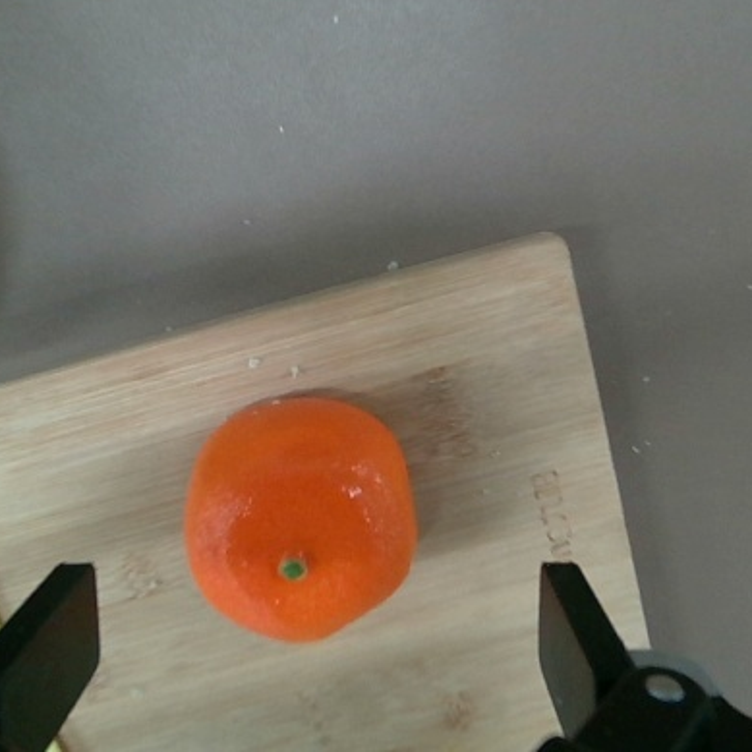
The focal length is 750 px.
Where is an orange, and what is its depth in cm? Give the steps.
Position in the image: (298, 501)
Edges: (284, 401), (314, 639)
Span in pixels = sqrt((314 - 284)^2 + (639 - 401)^2) = 240 px
Physical span ≈ 7.1 cm
Depth = focal length * physical span / span in pixels = 750 * 7.1 / 240 = 22.2 cm
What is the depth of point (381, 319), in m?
0.257
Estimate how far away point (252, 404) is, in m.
0.245
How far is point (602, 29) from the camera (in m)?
0.257
